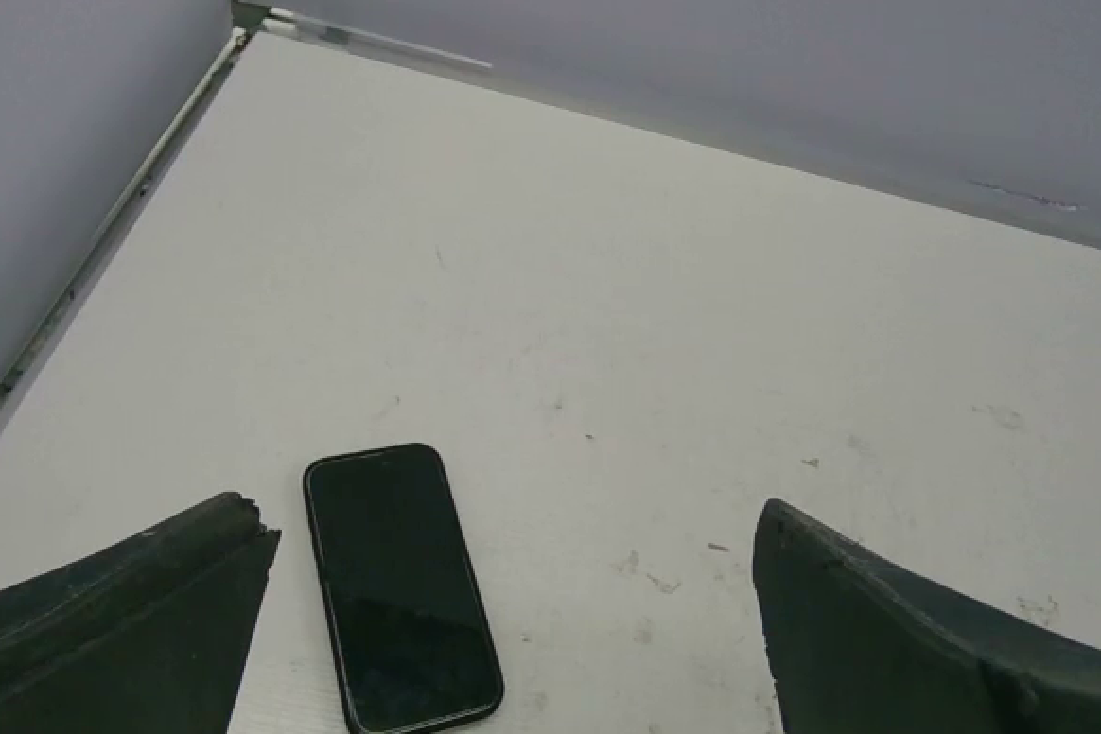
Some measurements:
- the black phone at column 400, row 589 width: 0.075 m
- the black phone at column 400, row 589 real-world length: 0.150 m
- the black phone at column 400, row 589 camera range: 0.409 m
